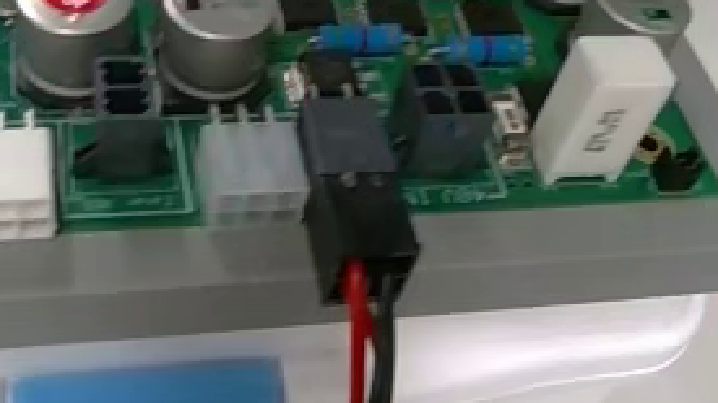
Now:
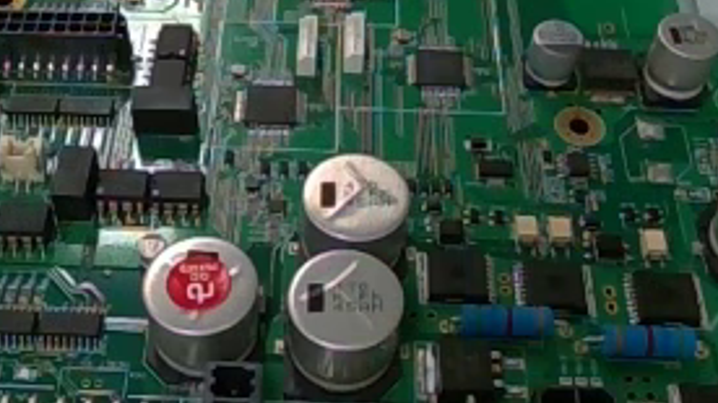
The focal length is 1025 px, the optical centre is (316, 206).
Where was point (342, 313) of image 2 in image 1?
[219, 10]
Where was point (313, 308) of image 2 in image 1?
[191, 7]
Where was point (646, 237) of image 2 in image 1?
out of view
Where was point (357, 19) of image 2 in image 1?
out of view
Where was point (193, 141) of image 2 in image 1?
out of view
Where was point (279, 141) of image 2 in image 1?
out of view
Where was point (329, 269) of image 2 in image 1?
out of view
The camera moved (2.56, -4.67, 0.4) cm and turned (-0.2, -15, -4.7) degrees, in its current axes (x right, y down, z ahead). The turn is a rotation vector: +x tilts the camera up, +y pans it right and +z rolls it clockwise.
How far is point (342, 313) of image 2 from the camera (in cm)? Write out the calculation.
Match in image 1: (219, 10)
Lens distortion: small
With the camera's turn undone = (219, 10) rotated by (0.2, 15, 4.7) degrees = (506, 8)
Shift in y = 8 − 313 = -305 px
Pixels from centre = 8 − 206 = -198 px
Depth = (focal length × move down − pixels from centre × move ahead) ÷ shift = (1025 × (-4.67) − (-198) × 0.4) ÷ (-305) = (-4786.75 − (-79.2)) ÷ (-305) = -4707.55 ÷ (-305) = 15.4 cm
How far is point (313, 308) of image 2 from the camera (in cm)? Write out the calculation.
Match in image 1: (191, 7)
Lens distortion: small
With the camera's turn undone = (191, 7) rotated by (0.2, 15, 4.7) degrees = (478, 4)
Shift in y = 4 − 308 = -304 px
Pixels from centre = 4 − 206 = -202 px
Depth = (focal length × move down − pixels from centre × move ahead) ÷ shift = (1025 × (-4.67) − (-202) × 0.4) ÷ (-304) = (-4786.75 − (-80.8)) ÷ (-304) = -4705.95 ÷ (-304) = 15.5 cm
